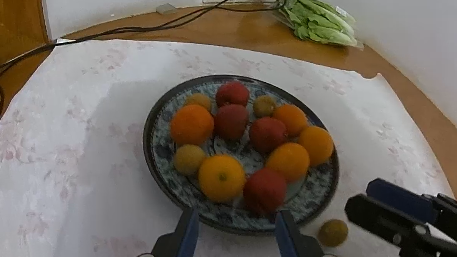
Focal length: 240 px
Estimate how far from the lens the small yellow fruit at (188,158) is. 16.7 centimetres
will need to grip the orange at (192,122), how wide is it 3.4 centimetres
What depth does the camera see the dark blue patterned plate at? 18.9 centimetres
